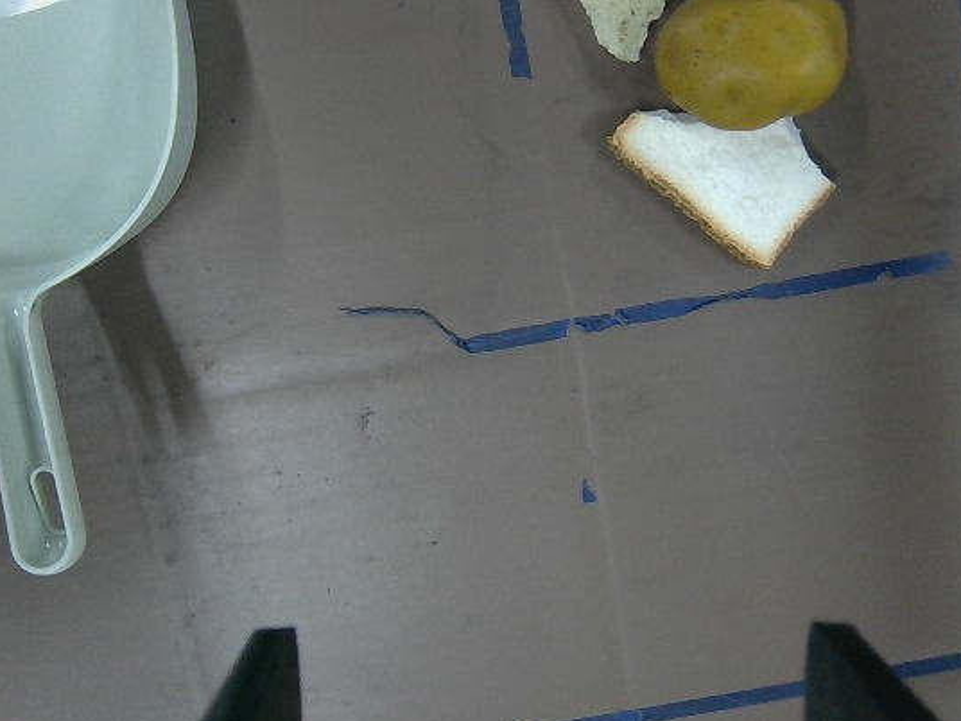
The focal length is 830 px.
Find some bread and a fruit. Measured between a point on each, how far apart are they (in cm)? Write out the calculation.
Bread: at (725, 183), depth ≈ 43.3 cm
Fruit: at (753, 49), depth ≈ 38.2 cm
Difference across the image ≈ 5.2 cm
Depth difference = 43.3 - 38.2 = 5.1 cm
Straight-line distance = √(difference across the image² + depth difference²) = √(5.2² + 5.1²) = 7.3 cm
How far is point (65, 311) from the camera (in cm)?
45.4
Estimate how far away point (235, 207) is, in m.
0.446
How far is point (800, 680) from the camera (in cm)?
49.7
